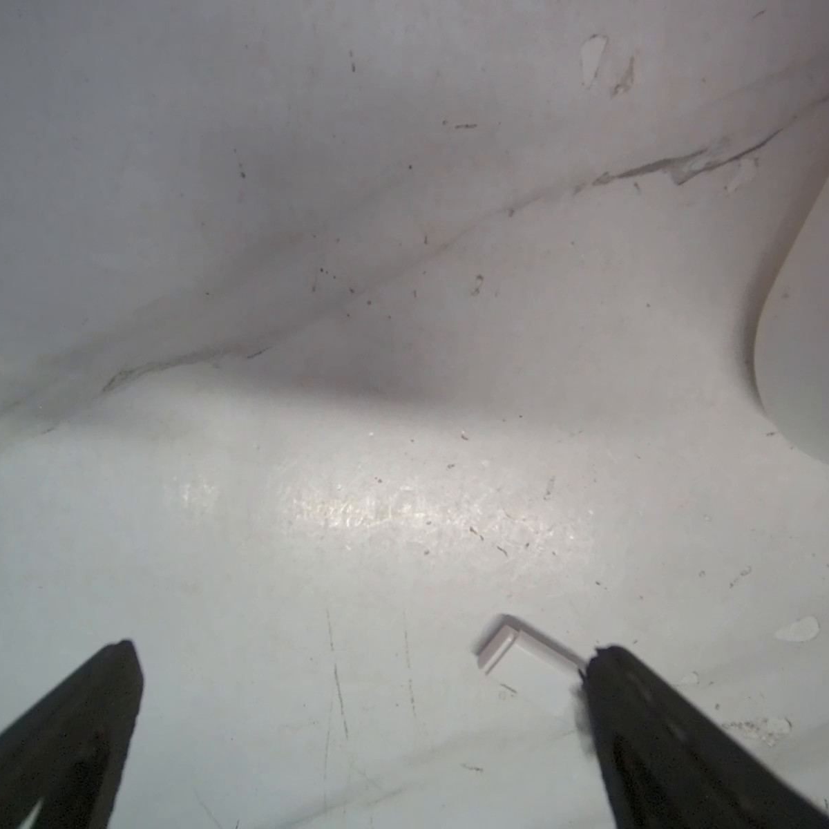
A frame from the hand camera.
How far should I advance the hand so its fingertips are level with the small white chip seen at [505, 646]? Reply in plain English.
Answer: About 55 millimeters along the axis.
Follow the gripper's pointing line: does it get within 37 millimeters of the small white chip seen at [505, 646]? Yes or no?
Answer: No.
